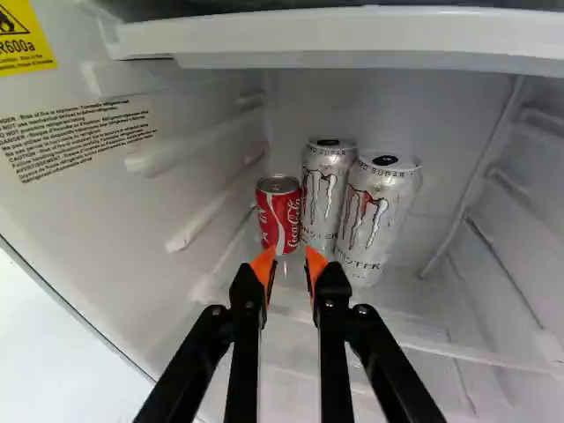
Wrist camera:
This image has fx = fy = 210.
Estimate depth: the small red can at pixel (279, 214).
0.257 m.
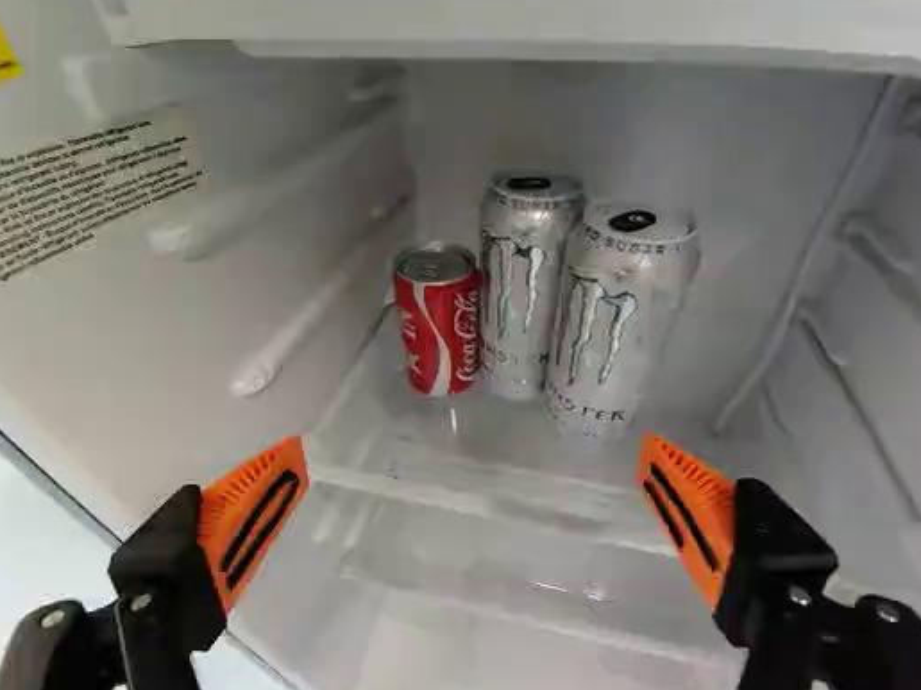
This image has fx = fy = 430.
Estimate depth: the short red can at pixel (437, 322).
0.277 m.
